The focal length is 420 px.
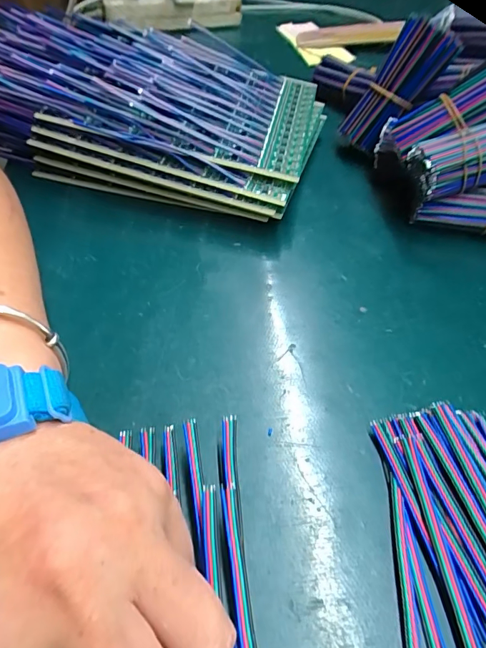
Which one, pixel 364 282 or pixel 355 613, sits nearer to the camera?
pixel 355 613

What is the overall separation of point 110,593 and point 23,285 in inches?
5.89

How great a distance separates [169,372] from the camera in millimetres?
240

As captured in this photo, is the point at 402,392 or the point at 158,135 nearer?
the point at 402,392

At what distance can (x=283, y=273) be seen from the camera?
29.5cm

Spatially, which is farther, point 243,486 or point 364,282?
point 364,282

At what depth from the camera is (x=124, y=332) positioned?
0.852 ft

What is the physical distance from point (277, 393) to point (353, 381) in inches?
1.75

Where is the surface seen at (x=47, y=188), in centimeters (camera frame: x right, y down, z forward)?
(-16.4, -11.3, 35.4)

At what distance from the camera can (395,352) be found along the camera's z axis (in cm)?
25.4

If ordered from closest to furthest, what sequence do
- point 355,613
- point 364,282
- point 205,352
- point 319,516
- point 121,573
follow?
point 121,573 < point 355,613 < point 319,516 < point 205,352 < point 364,282

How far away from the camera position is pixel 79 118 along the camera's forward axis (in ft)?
1.015

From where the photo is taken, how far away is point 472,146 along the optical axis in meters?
0.291

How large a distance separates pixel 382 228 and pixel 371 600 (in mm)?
256

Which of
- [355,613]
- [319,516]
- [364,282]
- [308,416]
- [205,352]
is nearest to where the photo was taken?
[355,613]

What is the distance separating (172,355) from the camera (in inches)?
9.79

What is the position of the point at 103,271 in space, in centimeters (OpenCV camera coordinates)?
(-9.6, -3.6, 28.9)

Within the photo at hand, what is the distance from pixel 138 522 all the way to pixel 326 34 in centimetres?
73.6

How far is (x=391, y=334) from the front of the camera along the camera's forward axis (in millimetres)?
263

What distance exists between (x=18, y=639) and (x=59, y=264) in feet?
0.775

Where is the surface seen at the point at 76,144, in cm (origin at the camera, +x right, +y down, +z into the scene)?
(-12.4, -13.4, 31.4)

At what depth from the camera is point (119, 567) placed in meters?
0.113

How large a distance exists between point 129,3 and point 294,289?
56.4 cm
